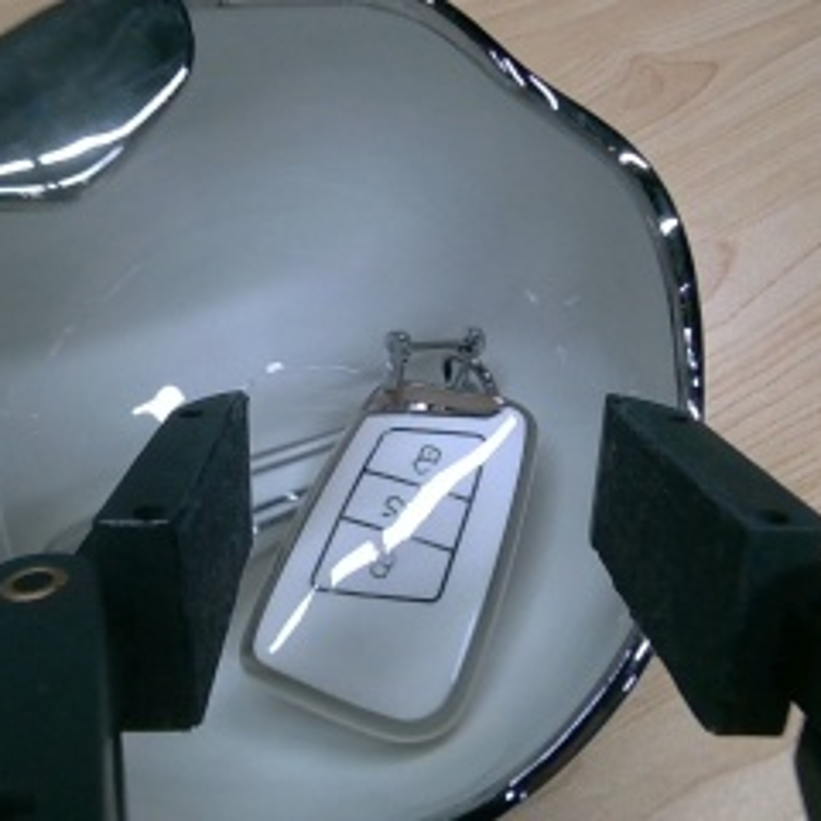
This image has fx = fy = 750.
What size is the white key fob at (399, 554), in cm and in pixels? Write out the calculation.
Real size ~ 7.6 cm
Endpoints: (335, 715), (481, 349)
Apparent size = sqrt((481 - 335)**2 + (715 - 349)**2) = 394 px
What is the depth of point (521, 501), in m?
0.14
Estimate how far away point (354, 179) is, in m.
0.14
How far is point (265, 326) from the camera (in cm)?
16.2
